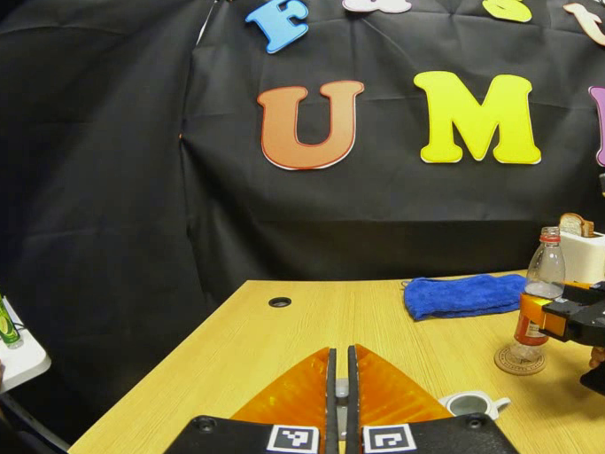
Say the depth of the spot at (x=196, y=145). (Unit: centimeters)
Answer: 82.1 centimeters
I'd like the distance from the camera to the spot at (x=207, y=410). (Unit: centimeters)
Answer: 27.3 centimeters
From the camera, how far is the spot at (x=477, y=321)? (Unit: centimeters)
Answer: 43.4 centimeters
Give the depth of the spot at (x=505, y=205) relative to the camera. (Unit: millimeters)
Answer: 584 millimeters
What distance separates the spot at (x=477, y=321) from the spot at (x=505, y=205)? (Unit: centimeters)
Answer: 36.1 centimeters
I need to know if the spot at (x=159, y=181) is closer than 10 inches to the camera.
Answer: no
